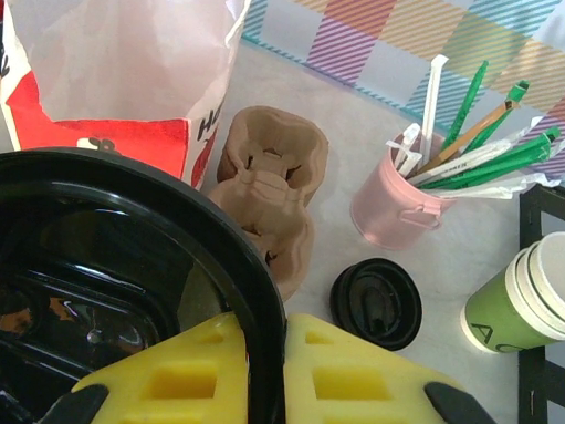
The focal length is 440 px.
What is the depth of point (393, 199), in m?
0.462
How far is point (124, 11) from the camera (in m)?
0.423
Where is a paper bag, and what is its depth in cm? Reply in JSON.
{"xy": [121, 30], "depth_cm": 43.6}
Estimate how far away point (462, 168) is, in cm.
42.0
